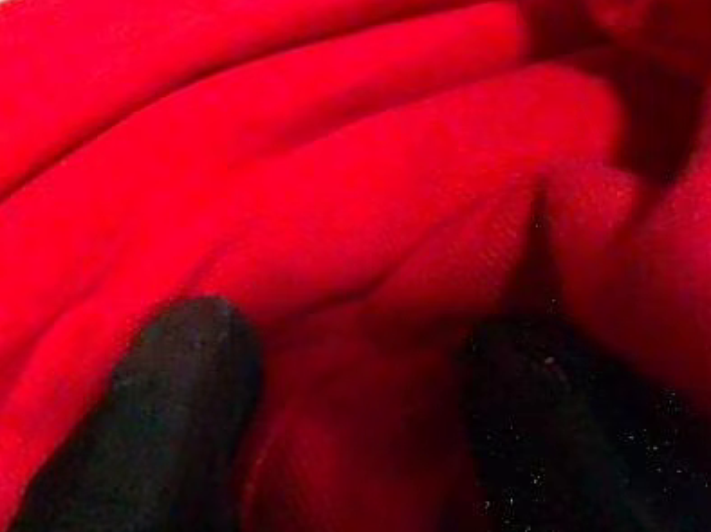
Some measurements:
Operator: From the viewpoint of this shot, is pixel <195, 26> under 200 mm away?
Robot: Yes
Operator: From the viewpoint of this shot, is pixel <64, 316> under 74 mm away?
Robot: No
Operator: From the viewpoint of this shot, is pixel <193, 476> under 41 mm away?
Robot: No
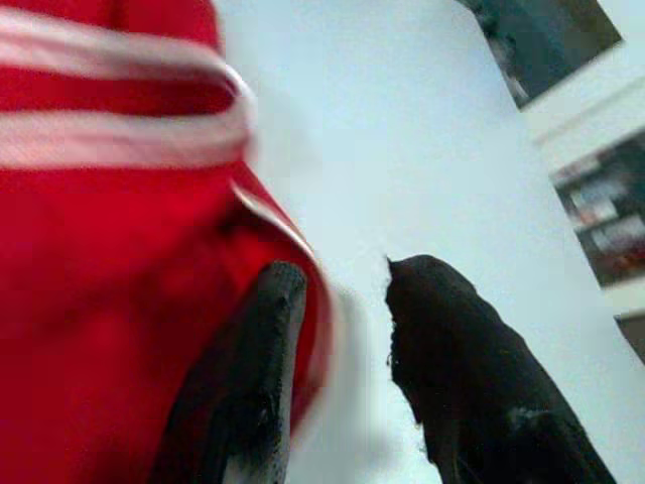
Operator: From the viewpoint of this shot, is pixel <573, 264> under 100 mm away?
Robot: No
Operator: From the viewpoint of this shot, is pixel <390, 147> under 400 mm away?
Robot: Yes
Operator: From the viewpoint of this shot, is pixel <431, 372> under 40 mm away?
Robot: No
